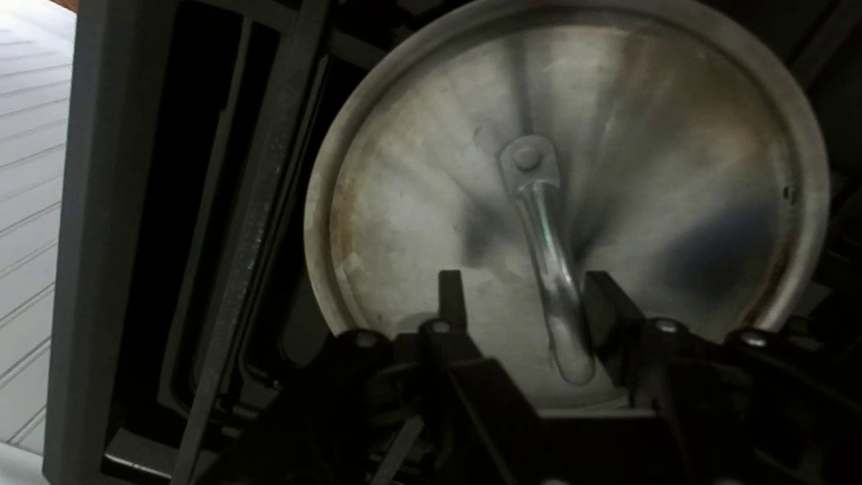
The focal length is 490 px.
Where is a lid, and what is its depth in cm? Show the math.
Position in the image: (418, 203)
Edges: (305, 205), (828, 205)
Size in the image = 828 − 305 = 523 px
Actual size ≈ 17.8 cm
Distance from the camera = focal length × actual size / size in the image = 490 × 17.8 / 523 = 16.7 cm
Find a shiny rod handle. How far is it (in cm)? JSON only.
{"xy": [549, 236], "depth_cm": 16.2}
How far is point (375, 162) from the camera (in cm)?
17.5
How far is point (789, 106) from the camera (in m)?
0.155
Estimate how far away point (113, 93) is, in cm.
16.7
